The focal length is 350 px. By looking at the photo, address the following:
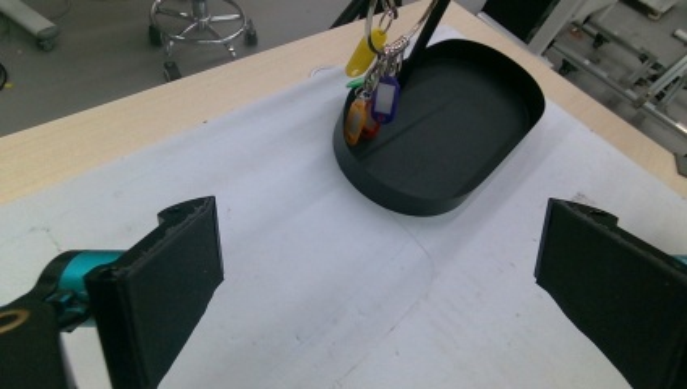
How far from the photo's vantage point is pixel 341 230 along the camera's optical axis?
0.958ft

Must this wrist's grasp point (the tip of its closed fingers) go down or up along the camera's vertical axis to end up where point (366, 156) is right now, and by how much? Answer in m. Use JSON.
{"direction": "up", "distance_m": 0.044}

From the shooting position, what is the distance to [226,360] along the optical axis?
222 mm

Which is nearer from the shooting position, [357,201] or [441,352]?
[441,352]

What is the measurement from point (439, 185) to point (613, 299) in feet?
0.896

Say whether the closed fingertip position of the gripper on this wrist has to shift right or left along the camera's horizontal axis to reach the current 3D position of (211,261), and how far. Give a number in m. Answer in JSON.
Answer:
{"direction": "left", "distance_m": 0.042}

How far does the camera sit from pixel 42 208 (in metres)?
0.248

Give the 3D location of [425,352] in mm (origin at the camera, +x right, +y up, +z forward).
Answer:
(59, -114, 253)

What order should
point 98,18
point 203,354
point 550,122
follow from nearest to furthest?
point 203,354 → point 550,122 → point 98,18

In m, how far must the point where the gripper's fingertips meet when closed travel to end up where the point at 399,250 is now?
0.189

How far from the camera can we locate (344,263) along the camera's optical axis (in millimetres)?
277

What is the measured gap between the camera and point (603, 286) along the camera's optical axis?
0.247 feet

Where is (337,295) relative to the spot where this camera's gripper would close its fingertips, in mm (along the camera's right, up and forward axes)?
(-14, -68, 148)

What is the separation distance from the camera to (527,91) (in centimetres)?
44.4

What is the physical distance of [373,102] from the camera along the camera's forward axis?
30.4cm

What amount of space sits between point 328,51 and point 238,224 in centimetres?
28.0

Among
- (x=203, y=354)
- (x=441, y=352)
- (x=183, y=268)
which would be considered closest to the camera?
(x=183, y=268)

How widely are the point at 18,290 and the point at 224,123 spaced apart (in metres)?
0.190

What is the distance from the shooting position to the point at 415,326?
262mm

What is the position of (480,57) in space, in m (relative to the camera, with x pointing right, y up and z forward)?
(0.182, 0.183, 0.467)

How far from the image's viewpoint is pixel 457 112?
0.411m

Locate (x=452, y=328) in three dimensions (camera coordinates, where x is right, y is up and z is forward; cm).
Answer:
(8.3, -10.2, 26.7)

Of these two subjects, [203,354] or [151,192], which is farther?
[151,192]

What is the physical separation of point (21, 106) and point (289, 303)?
1.232 meters

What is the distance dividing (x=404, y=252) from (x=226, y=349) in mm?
153

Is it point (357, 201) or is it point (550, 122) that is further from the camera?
point (550, 122)

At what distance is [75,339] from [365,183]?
0.742 ft
